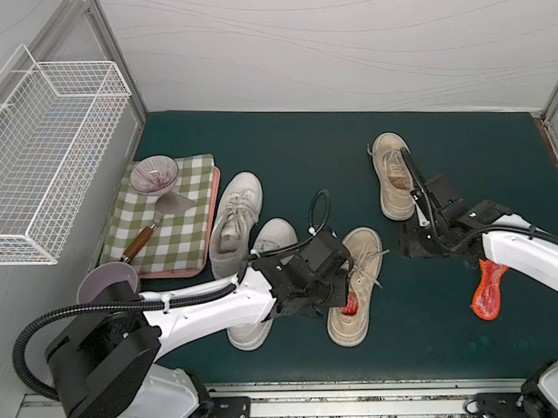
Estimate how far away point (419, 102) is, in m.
1.236
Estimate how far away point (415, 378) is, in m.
0.804
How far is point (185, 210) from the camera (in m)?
1.023
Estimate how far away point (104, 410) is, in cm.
42.1
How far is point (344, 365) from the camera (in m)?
0.816
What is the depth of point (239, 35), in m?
1.054
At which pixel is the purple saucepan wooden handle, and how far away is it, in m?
(95, 284), 0.868 m
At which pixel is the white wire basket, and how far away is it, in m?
(7, 186), 0.691 m
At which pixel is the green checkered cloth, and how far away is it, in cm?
(180, 241), 97.3 cm
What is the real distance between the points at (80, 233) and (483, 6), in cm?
105.9
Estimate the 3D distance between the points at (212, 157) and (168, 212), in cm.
18.3
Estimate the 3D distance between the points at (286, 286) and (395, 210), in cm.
44.0
